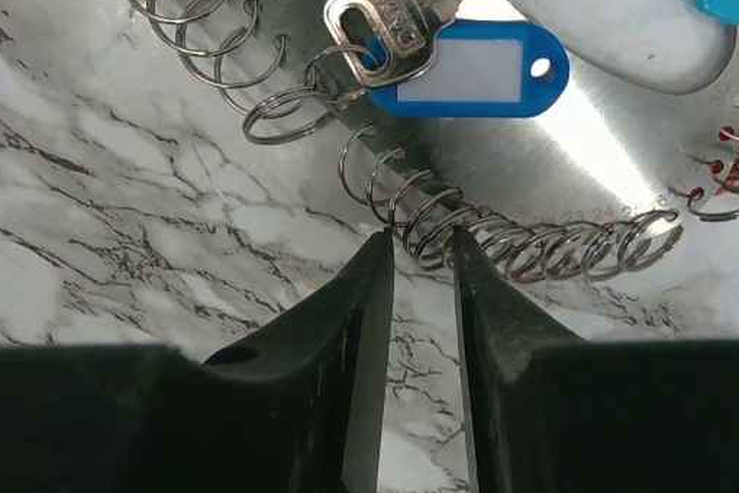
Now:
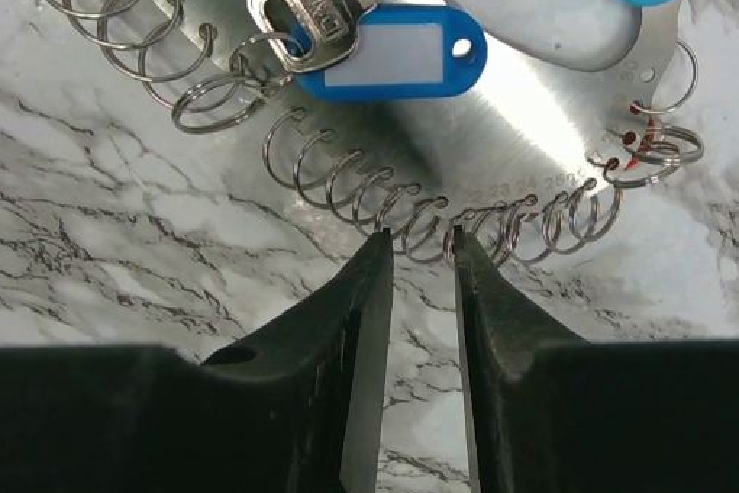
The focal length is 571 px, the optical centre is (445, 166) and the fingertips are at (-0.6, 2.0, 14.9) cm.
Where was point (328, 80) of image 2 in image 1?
[400, 95]
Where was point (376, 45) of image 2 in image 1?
[451, 61]
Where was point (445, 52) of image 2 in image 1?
[523, 71]
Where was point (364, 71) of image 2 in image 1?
[438, 87]
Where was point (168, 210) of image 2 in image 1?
[246, 222]
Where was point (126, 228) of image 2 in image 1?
[205, 238]
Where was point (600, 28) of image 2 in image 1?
[698, 39]
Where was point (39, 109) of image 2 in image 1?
[129, 119]
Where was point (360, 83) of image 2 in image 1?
[433, 99]
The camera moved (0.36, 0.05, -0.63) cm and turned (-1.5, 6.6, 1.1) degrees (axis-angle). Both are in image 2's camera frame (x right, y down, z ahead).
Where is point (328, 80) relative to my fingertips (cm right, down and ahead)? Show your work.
In image 1: (400, 95)
Lens distortion: small
With the camera's turn undone = (400, 95) rotated by (1.5, -6.6, -1.1) degrees = (331, 80)
Parallax in x = 331 - 328 = 3 px, too small to triangulate
Depth by eye: about 13.8 cm
Right of the camera = (x - centre x) * depth / focal length = (328 - 445) * 13.8 / 571 = -2.8 cm
Down from the camera = (y - centre y) * depth / focal length = (80 - 166) * 13.8 / 571 = -2.1 cm
From the fingertips = (right, down, depth) - fingertips = (-2.8, -2.1, 13.8) - (-0.6, 2.0, 14.9) = (-2.2, -4.1, -1.1) cm
Between the fingers? no
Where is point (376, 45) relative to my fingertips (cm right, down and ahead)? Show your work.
In image 1: (451, 61)
Lens distortion: small
With the camera's turn undone = (451, 61) rotated by (1.5, -6.6, -1.1) degrees = (383, 45)
Parallax in x = 383 - 376 = 7 px, too small to triangulate
Depth by eye: about 13.9 cm
Right of the camera = (x - centre x) * depth / focal length = (376 - 445) * 13.9 / 571 = -1.7 cm
Down from the camera = (y - centre y) * depth / focal length = (45 - 166) * 13.9 / 571 = -2.9 cm
From the fingertips = (right, down, depth) - fingertips = (-1.7, -2.9, 13.9) - (-0.6, 2.0, 14.9) = (-1.1, -4.9, -1.0) cm
Between the fingers? no
